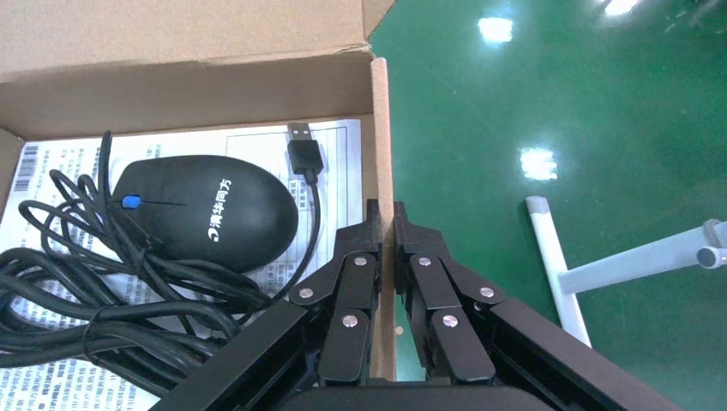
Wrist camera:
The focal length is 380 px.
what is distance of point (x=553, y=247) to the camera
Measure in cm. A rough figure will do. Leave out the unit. 94
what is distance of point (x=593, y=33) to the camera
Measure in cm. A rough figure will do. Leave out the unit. 124
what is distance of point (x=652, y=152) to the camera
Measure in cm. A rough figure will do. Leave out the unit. 113
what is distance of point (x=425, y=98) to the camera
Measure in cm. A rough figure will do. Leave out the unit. 107
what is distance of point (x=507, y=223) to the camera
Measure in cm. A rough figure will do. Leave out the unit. 99
